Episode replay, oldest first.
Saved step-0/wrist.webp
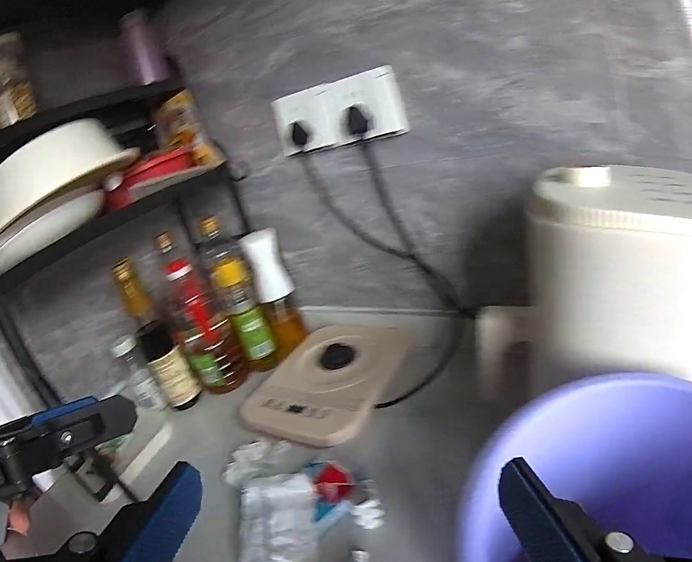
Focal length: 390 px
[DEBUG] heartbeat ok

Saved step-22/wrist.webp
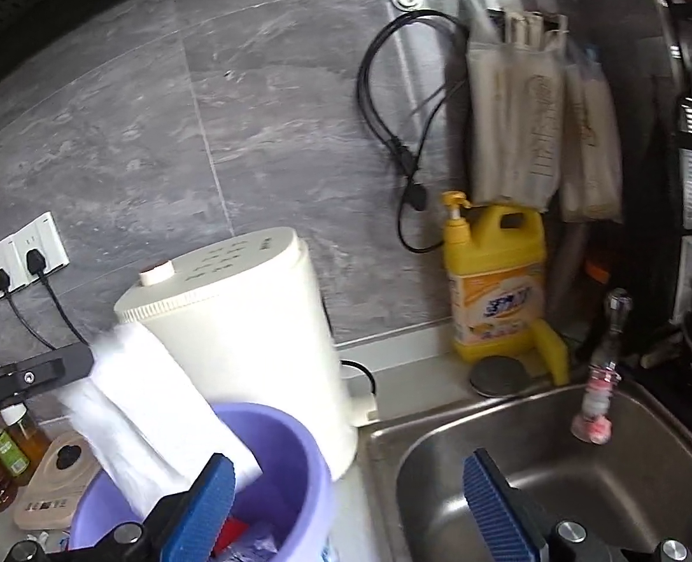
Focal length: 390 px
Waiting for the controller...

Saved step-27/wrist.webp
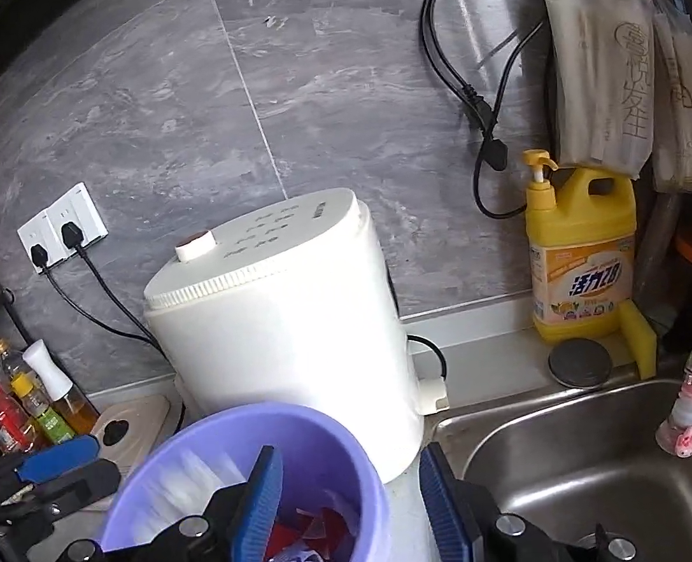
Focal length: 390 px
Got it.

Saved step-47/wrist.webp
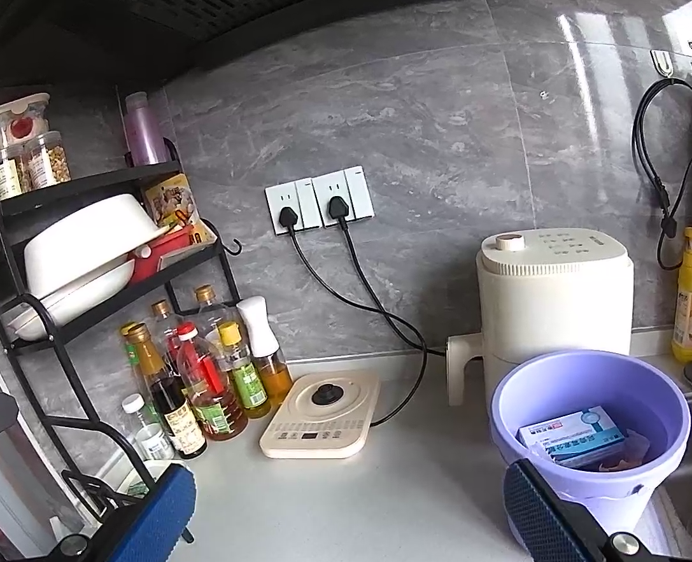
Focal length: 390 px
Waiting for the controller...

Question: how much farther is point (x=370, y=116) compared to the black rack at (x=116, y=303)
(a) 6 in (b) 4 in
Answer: a

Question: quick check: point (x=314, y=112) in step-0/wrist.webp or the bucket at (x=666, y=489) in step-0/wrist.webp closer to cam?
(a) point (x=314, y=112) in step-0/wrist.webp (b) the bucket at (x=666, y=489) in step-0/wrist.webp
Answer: b

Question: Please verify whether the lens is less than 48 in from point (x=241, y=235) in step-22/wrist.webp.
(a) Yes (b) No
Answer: a

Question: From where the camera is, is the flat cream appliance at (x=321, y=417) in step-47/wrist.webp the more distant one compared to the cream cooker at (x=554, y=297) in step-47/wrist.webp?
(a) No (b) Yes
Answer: b

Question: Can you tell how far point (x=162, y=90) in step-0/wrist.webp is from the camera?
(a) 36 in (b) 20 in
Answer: b

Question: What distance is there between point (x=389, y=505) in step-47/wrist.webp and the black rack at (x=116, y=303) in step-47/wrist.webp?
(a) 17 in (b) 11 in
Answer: a

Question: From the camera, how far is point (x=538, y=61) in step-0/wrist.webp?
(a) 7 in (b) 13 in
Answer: b

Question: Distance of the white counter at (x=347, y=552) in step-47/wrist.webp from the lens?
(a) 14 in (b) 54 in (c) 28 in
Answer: a

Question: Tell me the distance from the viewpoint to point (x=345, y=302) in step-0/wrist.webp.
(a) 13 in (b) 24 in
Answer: b

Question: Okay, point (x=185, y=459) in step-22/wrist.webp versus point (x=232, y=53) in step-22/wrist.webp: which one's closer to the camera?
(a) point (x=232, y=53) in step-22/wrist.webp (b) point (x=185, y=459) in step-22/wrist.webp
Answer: b

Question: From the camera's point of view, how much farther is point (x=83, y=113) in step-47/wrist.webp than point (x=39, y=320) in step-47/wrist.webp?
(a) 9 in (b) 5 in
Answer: a

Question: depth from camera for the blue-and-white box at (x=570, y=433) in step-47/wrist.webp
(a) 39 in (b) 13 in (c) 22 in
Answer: b

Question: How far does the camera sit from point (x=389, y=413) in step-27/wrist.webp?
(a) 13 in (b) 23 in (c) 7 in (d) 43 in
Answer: a

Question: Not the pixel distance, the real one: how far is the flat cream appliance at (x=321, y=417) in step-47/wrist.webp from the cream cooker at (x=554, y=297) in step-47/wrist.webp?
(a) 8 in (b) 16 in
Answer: b

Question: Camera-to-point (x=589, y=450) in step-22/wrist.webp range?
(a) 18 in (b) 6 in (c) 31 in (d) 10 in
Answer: a

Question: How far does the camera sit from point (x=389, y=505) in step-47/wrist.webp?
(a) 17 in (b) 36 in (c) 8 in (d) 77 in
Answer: a

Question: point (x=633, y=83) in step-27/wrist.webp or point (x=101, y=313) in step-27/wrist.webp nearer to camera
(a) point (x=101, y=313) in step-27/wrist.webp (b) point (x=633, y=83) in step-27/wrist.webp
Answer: b

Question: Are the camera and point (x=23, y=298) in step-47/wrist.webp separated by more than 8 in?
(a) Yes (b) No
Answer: a

